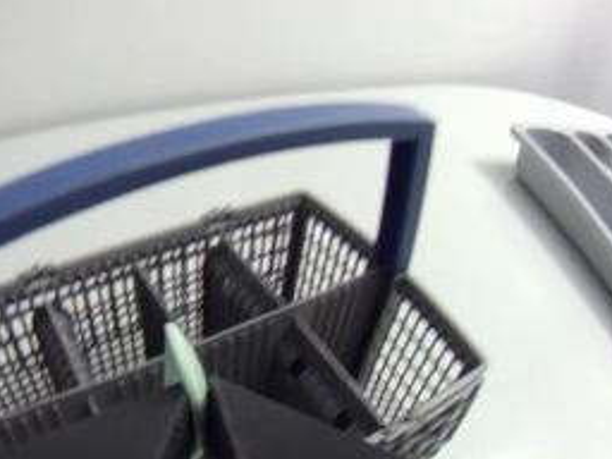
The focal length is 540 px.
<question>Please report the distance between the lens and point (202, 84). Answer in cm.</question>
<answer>64.9 centimeters</answer>
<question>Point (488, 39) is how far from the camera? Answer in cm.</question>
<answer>82.2 centimeters</answer>
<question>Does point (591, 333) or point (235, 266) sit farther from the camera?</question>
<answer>point (591, 333)</answer>
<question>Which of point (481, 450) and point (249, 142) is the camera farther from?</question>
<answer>point (481, 450)</answer>
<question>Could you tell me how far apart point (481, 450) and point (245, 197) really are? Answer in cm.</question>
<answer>30.4 centimeters</answer>
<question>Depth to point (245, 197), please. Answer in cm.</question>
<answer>50.2 centimeters</answer>
